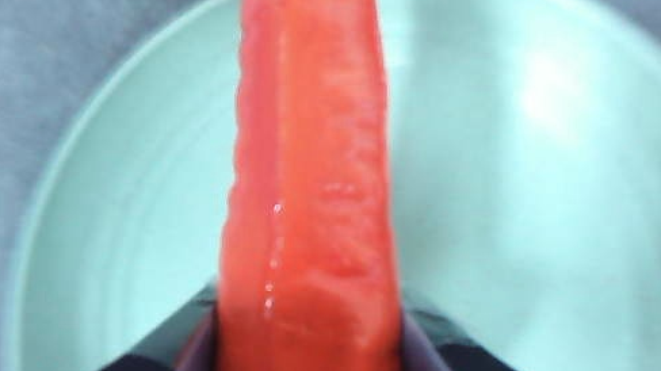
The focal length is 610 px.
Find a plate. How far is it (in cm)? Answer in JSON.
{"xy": [541, 169], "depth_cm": 18.1}
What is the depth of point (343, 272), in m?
0.099
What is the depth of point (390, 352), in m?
0.101
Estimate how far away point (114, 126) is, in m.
0.221
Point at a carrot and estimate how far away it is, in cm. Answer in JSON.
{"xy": [304, 157], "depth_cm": 10.4}
